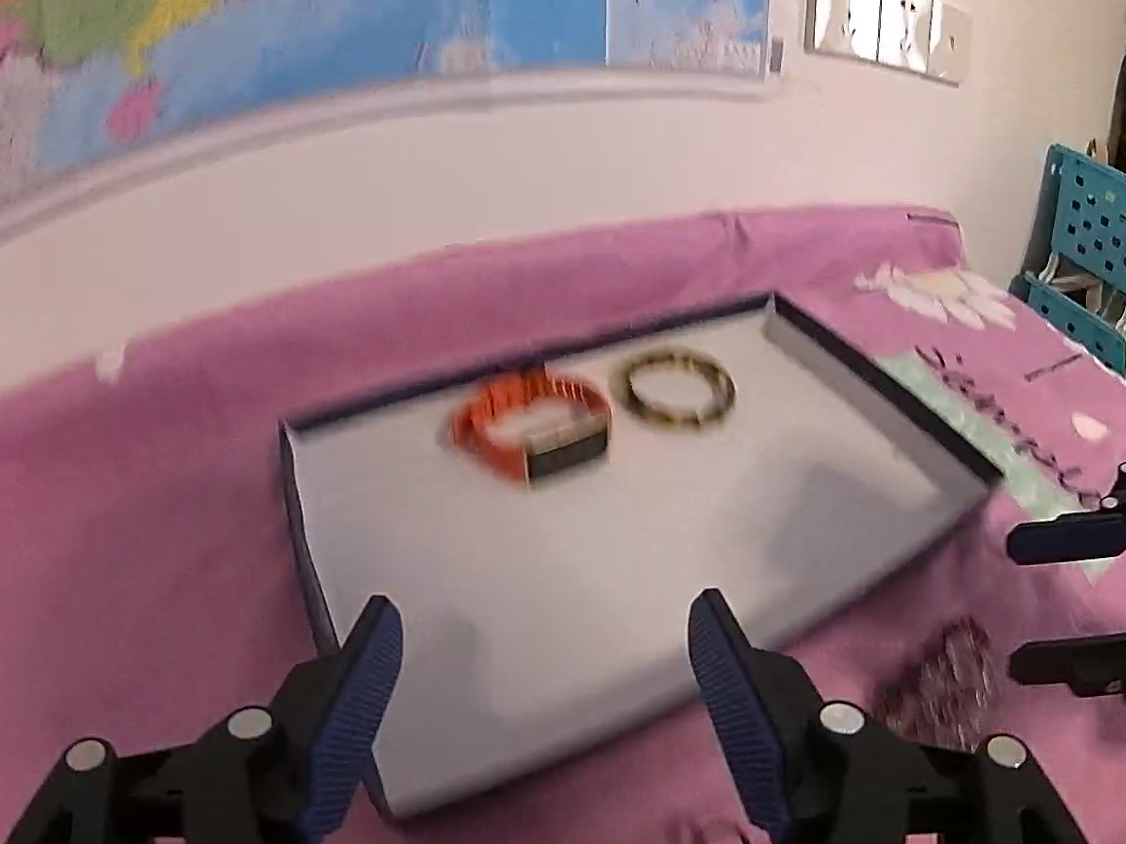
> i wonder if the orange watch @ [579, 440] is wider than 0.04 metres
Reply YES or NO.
YES
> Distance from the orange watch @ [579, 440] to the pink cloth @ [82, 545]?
around 0.261 metres
